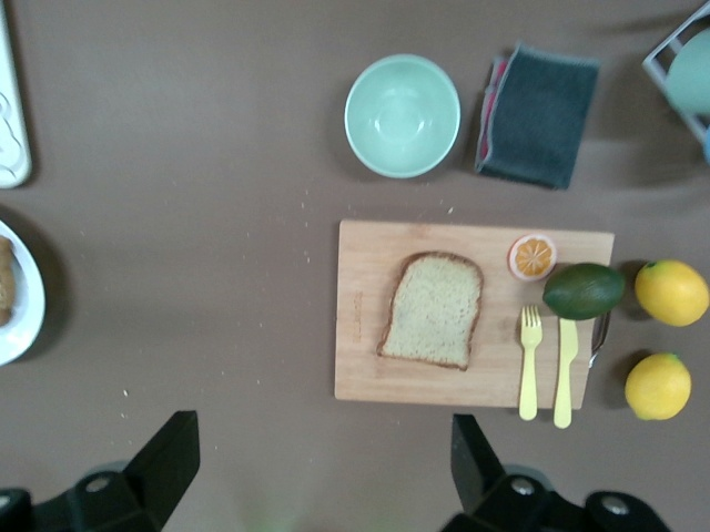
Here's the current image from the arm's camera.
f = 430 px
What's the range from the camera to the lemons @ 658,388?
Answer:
It's roughly 516 mm from the lens.
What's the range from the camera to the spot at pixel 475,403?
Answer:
It's roughly 569 mm from the lens.
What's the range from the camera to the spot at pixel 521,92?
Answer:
It's roughly 466 mm from the lens.
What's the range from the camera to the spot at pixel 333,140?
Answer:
It's roughly 506 mm from the lens.
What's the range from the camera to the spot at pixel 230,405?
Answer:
It's roughly 595 mm from the lens.
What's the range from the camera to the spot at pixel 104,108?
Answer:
It's roughly 503 mm from the lens.
